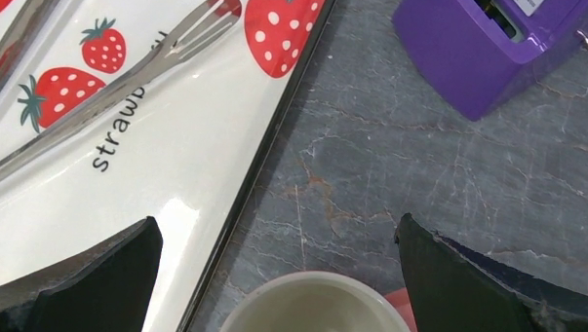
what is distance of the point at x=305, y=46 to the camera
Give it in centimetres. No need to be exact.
28 cm

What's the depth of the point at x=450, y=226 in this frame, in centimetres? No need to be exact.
27 cm

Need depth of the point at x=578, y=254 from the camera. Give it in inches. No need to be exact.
10 in

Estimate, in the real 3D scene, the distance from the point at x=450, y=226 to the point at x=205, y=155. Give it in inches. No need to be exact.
6 in

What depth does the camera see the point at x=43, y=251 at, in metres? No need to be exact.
0.27 m

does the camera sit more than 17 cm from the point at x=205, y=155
Yes

